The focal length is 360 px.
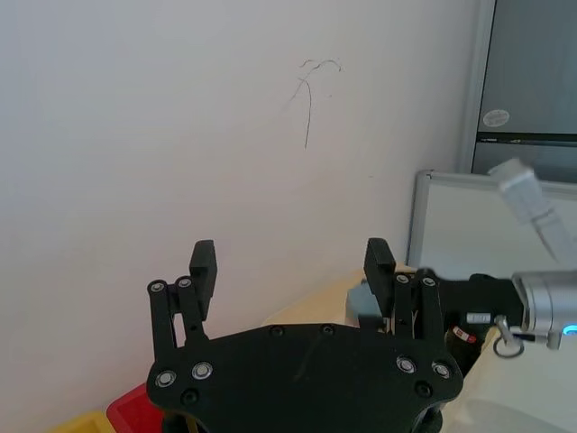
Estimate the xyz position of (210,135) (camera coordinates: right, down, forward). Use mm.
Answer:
(-103, -111, 465)

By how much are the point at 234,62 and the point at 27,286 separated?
35.5 centimetres

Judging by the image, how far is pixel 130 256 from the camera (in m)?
0.42

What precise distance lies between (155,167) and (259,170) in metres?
0.16

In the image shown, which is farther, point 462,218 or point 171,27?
point 462,218

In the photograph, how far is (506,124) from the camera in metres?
1.00

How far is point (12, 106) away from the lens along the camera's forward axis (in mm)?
315

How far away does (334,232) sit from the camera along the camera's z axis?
2.303ft

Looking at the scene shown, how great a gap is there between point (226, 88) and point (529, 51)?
0.90 m

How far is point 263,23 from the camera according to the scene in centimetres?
49.3

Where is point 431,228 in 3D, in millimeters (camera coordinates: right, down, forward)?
(366, 21, 913)

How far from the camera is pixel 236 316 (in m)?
0.56

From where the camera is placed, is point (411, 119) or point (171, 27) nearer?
point (171, 27)

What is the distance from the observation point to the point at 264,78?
51.2 cm

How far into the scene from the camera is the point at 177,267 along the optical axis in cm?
46.6

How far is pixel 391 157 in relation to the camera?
2.664ft

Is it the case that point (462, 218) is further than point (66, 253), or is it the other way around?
point (462, 218)

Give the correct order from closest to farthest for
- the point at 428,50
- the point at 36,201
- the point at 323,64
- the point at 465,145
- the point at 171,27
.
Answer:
the point at 36,201
the point at 171,27
the point at 323,64
the point at 428,50
the point at 465,145

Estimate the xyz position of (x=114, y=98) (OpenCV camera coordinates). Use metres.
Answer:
(-0.185, -0.129, 0.374)

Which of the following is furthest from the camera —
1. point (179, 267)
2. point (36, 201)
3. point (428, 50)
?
point (428, 50)

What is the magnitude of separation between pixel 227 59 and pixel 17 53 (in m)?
0.23

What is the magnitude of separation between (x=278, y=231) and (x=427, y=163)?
1.846ft

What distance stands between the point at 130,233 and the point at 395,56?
2.095ft
